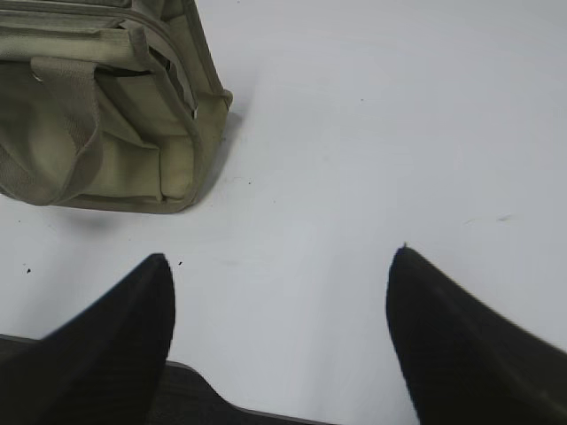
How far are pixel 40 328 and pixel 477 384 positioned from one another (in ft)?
1.22

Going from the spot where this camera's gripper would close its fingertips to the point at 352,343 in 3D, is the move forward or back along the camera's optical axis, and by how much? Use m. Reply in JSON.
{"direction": "forward", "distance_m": 0.204}

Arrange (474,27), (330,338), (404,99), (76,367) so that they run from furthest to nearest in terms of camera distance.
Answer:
(474,27), (404,99), (330,338), (76,367)

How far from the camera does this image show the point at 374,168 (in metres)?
0.42

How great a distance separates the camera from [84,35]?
301 mm

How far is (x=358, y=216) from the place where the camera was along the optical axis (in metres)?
0.39

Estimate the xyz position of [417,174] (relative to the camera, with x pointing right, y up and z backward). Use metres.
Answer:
(0.126, 0.021, -0.416)

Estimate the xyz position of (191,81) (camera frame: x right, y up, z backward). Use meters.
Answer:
(-0.086, 0.106, -0.400)

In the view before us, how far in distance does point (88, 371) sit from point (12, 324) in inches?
13.84

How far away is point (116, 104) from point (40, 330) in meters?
0.19

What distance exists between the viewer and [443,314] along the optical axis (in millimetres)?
86

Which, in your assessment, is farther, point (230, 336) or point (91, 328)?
point (230, 336)

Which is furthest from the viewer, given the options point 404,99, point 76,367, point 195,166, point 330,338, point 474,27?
point 474,27

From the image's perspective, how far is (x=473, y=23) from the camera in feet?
1.80

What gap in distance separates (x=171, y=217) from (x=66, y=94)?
14.5 cm

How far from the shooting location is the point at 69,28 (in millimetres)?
294

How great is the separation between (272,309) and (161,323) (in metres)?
0.25

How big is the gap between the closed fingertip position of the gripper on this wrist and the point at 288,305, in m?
0.23

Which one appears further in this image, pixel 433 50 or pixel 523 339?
pixel 433 50

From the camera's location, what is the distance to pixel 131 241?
398 mm

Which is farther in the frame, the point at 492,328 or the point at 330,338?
the point at 330,338

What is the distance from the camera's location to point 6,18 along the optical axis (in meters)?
0.30

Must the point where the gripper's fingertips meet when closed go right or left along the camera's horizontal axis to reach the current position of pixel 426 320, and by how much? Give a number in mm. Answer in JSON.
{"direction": "right", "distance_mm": 32}

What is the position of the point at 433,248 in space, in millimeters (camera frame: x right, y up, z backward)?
(125, -44, -367)

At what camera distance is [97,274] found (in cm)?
38.0

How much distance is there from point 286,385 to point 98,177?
0.24 m

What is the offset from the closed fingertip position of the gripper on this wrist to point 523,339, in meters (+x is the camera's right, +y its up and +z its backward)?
(0.043, 0.000, 0.044)
